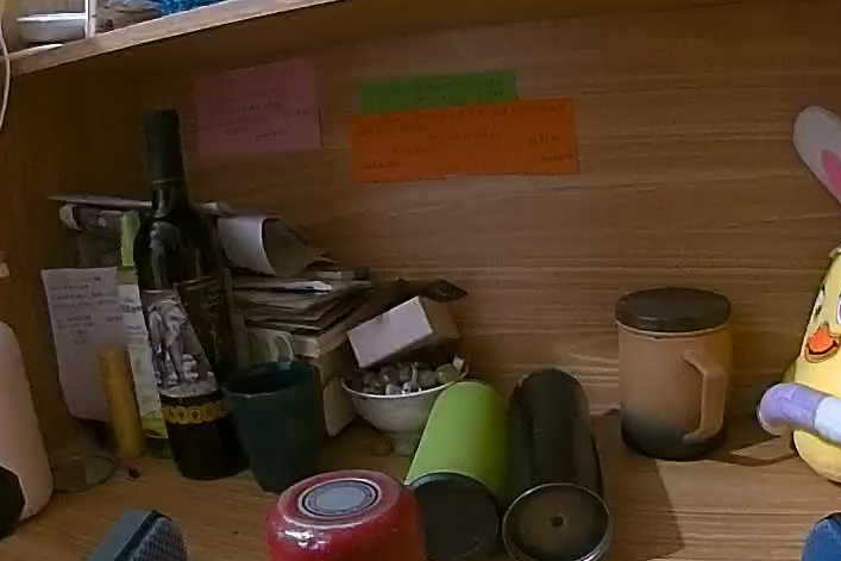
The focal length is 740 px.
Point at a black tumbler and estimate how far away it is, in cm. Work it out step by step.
Position in the image: (553, 488)
Edge pixels: (508, 471), (600, 471)
Apparent span = 600 − 508 = 92 px
Physical span ≈ 5.6 cm
Depth = focal length × physical span ÷ apparent span = 740 × 5.6 ÷ 92 = 45.0 cm
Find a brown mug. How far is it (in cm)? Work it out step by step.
Position in the image: (672, 332)
Edge pixels: (672, 287), (678, 458)
Apparent span = √((678 − 672)² + (458 − 287)²) = 171 px
Physical span ≈ 13.2 cm
Depth = focal length × physical span ÷ apparent span = 740 × 13.2 ÷ 171 = 57.1 cm
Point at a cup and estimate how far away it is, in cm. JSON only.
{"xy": [276, 407], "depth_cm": 51.1}
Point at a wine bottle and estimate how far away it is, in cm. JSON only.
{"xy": [177, 247], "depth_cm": 52.6}
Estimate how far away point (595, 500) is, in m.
0.42
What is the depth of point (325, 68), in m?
0.64
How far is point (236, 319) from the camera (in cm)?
58.3
